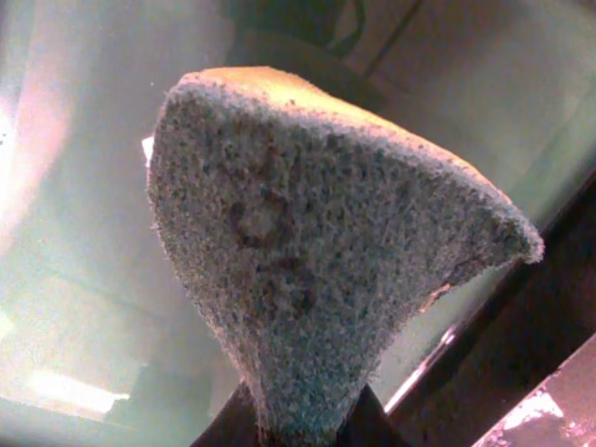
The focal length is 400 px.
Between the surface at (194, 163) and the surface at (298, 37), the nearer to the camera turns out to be the surface at (194, 163).
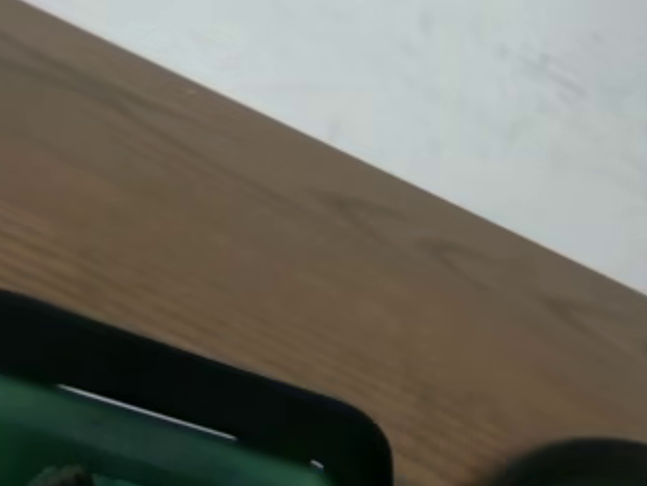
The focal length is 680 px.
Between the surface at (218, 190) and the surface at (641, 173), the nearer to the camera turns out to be the surface at (218, 190).
